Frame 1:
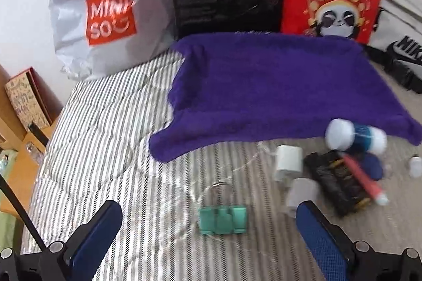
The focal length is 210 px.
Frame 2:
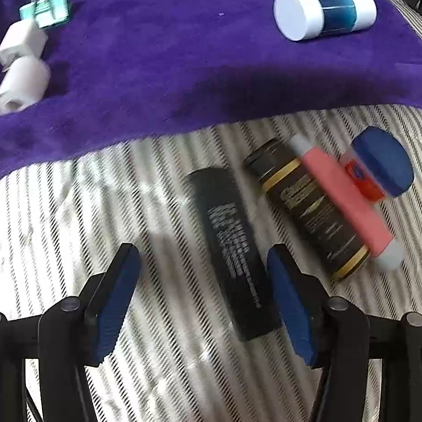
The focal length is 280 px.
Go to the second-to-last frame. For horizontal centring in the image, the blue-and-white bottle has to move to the left.
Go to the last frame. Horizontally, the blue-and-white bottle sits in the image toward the right.
